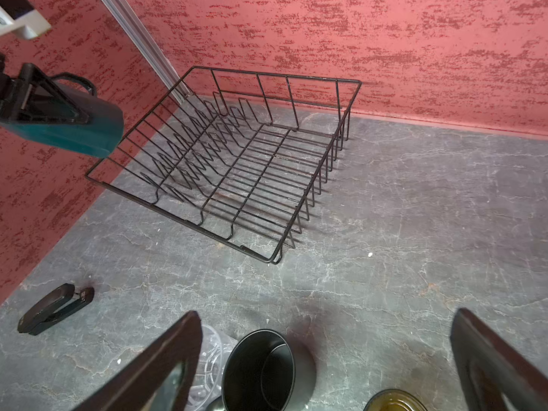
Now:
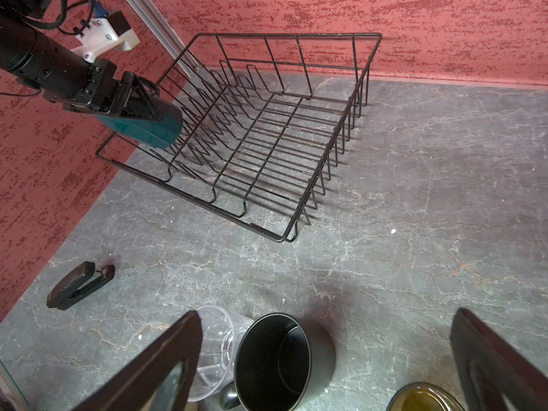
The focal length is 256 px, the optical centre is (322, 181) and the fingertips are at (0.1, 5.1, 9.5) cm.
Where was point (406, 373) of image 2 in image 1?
[380, 387]
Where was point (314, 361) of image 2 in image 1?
[297, 376]
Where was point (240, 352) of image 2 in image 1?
[226, 369]
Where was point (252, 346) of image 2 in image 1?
[238, 363]
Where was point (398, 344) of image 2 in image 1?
[373, 359]
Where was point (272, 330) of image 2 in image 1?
[257, 349]
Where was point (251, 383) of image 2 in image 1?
[237, 399]
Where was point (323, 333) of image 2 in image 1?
[305, 351]
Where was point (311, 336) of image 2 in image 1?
[295, 352]
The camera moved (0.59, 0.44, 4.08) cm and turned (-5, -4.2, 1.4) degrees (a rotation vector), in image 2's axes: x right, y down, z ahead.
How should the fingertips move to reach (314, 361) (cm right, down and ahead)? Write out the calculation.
Same point in image 1: (297, 376)
Lens distortion: small, but non-square pixels can throw off triangulation
Estimated depth ≈ 24.3 cm
Right of the camera ≈ -0.8 cm
Down from the camera ≈ 16.0 cm
From the fingertips = (right, down, depth) - fingertips = (-0.8, 16.0, 24.3) - (0.1, 5.1, 9.5) = (-0.9, 10.9, 14.8) cm
Would closing now pinch that exact spot? no
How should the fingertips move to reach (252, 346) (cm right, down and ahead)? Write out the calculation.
Same point in image 1: (238, 363)
Lens distortion: small, but non-square pixels can throw off triangulation
Estimated depth ≈ 27.7 cm
Right of the camera ≈ -7.6 cm
Down from the camera ≈ 16.7 cm
From the fingertips = (right, down, depth) - fingertips = (-7.6, 16.7, 27.7) - (0.1, 5.1, 9.5) = (-7.7, 11.6, 18.2) cm
Would closing now pinch that exact spot? no
